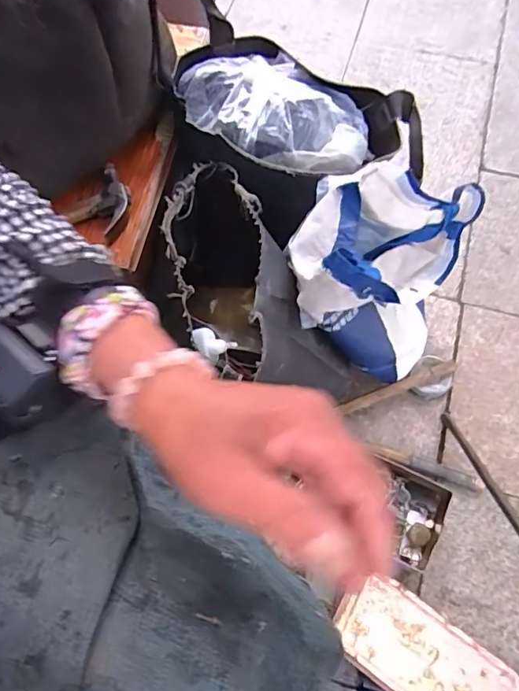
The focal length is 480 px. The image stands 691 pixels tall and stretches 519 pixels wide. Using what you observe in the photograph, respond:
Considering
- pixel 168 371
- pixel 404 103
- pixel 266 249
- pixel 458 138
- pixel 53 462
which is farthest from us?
pixel 458 138

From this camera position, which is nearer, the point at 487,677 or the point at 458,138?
the point at 487,677

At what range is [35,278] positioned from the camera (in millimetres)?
249

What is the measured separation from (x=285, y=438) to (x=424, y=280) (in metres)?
0.484

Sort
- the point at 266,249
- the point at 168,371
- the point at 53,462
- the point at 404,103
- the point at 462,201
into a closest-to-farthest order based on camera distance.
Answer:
the point at 168,371 < the point at 53,462 < the point at 266,249 < the point at 462,201 < the point at 404,103

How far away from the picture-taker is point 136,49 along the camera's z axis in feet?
1.825

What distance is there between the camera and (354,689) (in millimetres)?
556

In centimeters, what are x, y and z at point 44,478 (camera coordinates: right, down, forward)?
(-12.0, 7.5, 25.1)

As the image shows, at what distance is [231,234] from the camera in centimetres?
65.9

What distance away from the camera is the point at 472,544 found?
633 mm

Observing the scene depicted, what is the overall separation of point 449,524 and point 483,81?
832 mm

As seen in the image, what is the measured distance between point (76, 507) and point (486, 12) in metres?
1.231

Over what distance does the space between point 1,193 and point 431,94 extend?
37.28 inches

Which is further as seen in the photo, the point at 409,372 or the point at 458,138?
the point at 458,138

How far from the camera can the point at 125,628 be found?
0.727 ft

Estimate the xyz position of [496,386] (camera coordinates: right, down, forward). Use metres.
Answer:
(0.339, 0.064, 0.724)

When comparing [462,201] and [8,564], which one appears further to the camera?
[462,201]

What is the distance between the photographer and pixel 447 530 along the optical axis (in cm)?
64.0

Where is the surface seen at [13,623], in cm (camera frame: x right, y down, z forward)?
(-12.1, 13.7, 21.5)

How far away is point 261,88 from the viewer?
0.626 meters

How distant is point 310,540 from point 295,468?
2.7 cm

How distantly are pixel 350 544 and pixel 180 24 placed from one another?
86.4cm

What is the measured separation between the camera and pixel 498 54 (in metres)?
1.014
